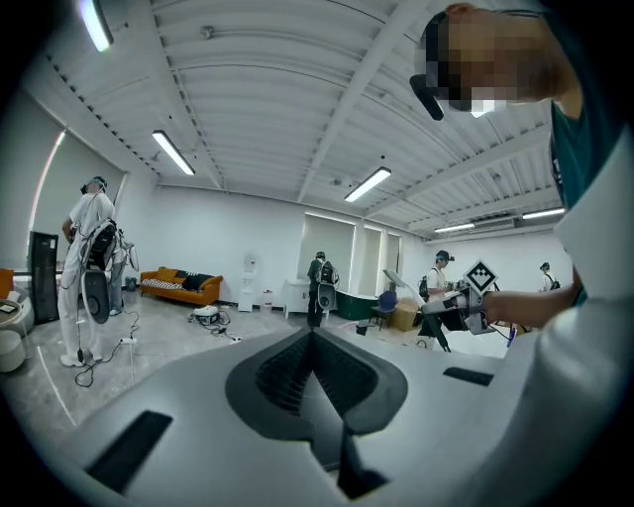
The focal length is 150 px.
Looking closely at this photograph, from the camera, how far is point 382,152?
5.818 ft

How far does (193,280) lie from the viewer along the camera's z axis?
2.439m

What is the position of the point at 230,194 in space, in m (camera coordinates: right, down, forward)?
(-2.035, -1.412, 3.188)

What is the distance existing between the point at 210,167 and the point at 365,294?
4.857 metres

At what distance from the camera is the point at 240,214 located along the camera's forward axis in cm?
324.4

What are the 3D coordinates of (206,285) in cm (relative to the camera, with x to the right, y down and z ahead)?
(-207.8, 62.7, 247.1)

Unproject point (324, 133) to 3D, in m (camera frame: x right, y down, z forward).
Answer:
(0.120, -1.526, 1.598)

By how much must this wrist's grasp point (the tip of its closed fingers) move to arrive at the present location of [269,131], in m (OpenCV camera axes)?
(-0.604, -1.672, 1.504)

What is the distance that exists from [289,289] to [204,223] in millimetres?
2509

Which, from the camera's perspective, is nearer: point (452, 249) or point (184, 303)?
point (184, 303)

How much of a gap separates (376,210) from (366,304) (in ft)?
7.565

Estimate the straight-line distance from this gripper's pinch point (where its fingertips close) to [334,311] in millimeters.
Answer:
3888

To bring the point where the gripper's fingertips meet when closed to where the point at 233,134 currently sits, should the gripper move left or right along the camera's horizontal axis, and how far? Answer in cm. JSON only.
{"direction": "left", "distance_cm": 116.0}

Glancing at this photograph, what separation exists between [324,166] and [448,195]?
2.579m

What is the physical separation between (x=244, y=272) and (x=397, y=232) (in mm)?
4699

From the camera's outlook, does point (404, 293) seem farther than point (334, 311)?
Yes

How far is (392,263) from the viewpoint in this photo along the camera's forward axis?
4535mm

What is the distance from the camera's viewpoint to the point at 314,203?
11.498 feet

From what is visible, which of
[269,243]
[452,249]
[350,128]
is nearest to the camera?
[350,128]

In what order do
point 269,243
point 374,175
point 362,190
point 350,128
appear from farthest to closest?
1. point 269,243
2. point 362,190
3. point 374,175
4. point 350,128

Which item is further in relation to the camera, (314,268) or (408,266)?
(408,266)

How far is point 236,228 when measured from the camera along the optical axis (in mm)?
3205

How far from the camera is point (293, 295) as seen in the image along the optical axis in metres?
3.054

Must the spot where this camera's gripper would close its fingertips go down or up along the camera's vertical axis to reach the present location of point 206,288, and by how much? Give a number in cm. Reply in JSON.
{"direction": "down", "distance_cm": 61.9}

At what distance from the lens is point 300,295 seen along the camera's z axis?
3.095 metres

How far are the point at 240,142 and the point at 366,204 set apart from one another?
9.879ft

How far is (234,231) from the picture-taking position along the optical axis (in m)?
3.187
